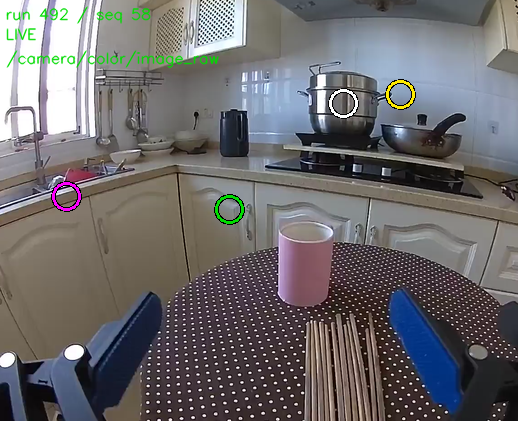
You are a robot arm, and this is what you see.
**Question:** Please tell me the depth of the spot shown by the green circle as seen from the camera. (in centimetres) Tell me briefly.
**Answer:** The depth is 112.3 cm.

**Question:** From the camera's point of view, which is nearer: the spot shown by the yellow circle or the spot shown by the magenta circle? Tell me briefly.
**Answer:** It looks like the spot shown by the magenta circle is nearer.

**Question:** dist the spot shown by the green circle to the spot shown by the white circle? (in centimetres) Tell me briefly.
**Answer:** Around 60.9 cm.

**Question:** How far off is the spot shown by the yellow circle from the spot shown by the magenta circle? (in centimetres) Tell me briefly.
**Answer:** Straight line: 146.7 cm.

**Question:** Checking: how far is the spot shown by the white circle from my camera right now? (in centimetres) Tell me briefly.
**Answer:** The spot shown by the white circle sits about 94.9 cm away.

